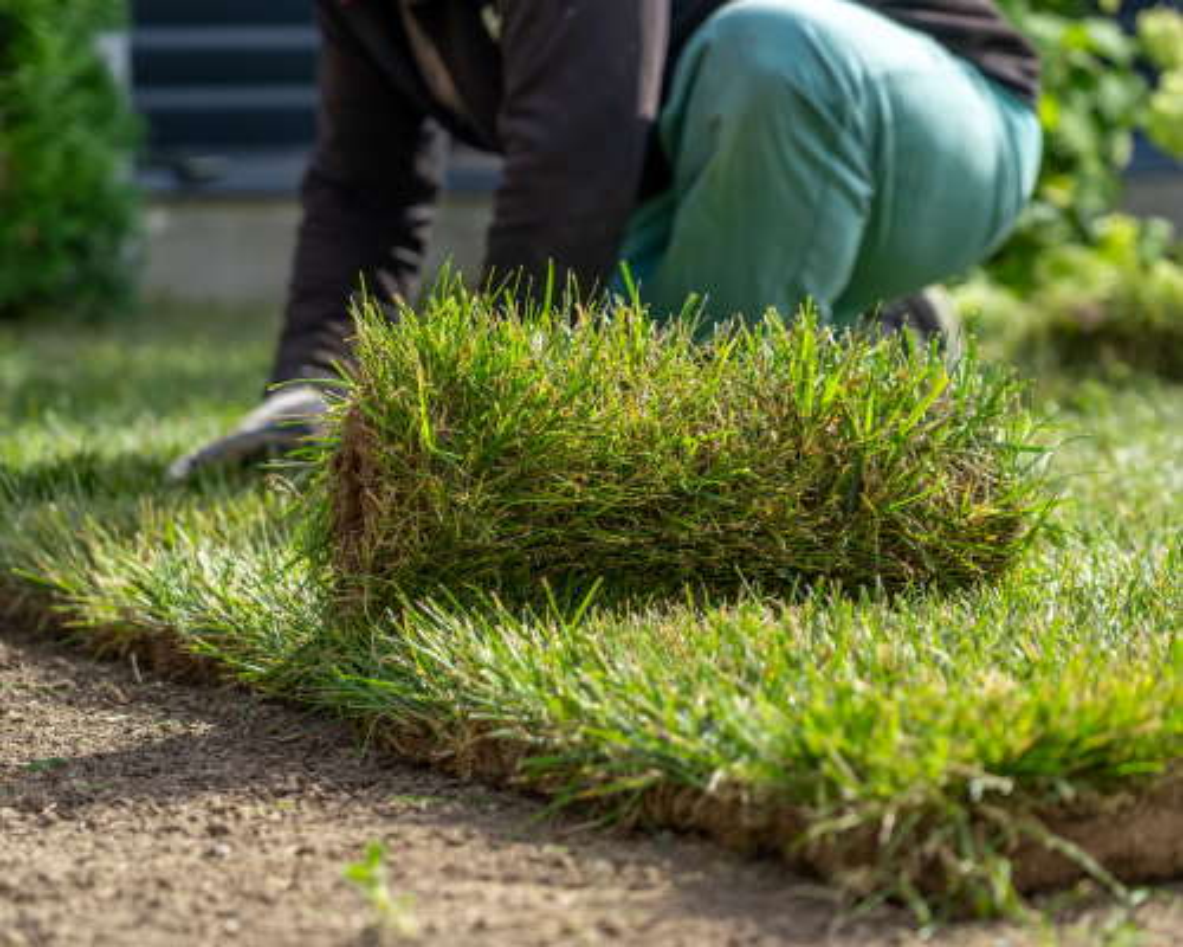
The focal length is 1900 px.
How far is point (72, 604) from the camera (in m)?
1.351
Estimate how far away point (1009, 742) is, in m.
0.955
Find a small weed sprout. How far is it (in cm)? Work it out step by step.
Pixel: (382, 893)
Edges: (363, 860), (410, 938)
Apparent size = sqrt((410 - 363)^2 + (938 - 860)^2) = 91 px
Physical size ≈ 4.5 cm
Depth = focal length * physical size / apparent size = 1900 * 4.5 / 91 = 94.0 cm
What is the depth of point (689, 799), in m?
1.003
